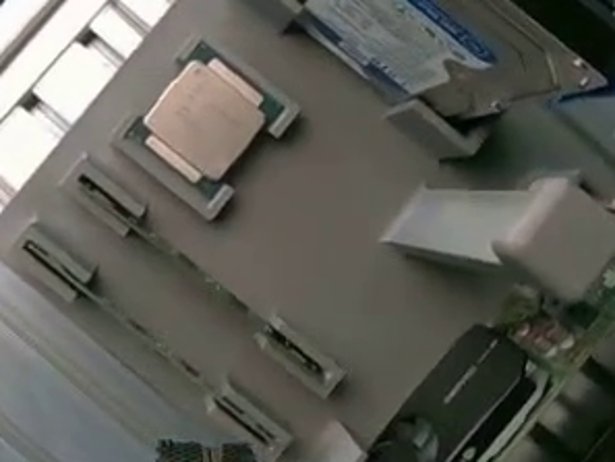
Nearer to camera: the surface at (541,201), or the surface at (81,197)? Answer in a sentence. Between the surface at (81,197) and the surface at (541,201), the nearer to the camera turns out to be the surface at (541,201).
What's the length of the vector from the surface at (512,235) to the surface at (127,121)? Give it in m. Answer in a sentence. The 3D distance between the surface at (512,235) and the surface at (127,121) comes to 0.17 m.
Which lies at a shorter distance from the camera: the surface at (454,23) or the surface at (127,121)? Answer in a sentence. Between the surface at (454,23) and the surface at (127,121), the one that comes first in depth is the surface at (454,23).
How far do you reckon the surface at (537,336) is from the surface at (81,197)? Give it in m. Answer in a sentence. Measured in 3D, the distance from the surface at (537,336) to the surface at (81,197) is 0.19 m.
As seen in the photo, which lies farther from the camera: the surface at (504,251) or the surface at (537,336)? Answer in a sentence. Given the surface at (504,251) and the surface at (537,336), the farther one from the lens is the surface at (537,336).
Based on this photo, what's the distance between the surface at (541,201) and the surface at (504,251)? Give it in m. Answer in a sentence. The real-world distance between the surface at (541,201) and the surface at (504,251) is approximately 0.02 m.
